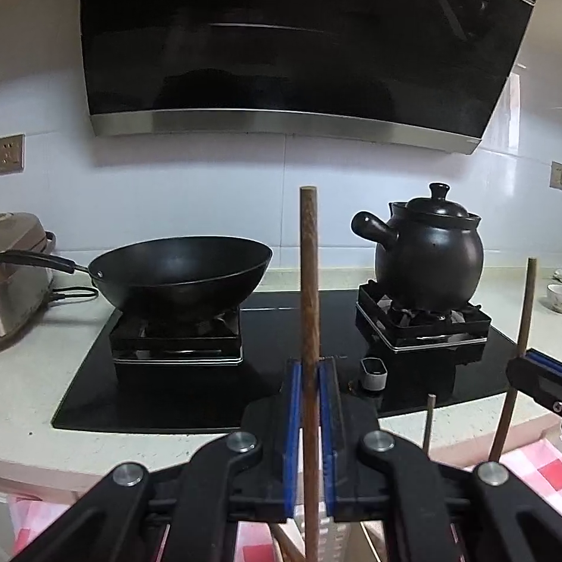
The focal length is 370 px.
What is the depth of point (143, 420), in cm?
40.8
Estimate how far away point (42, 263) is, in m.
0.480
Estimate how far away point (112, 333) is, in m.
0.508
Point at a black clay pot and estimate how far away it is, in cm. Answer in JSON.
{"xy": [429, 252], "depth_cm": 59.2}
